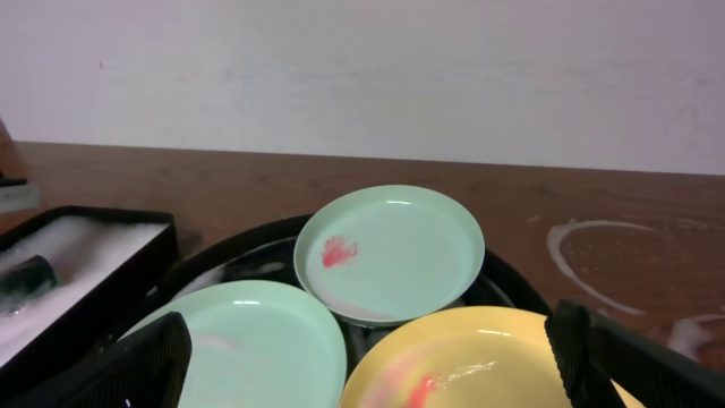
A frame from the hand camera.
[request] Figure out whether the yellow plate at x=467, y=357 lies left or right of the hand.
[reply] Pretty sure it's right.
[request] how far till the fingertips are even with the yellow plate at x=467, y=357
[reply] 12.5 cm more.
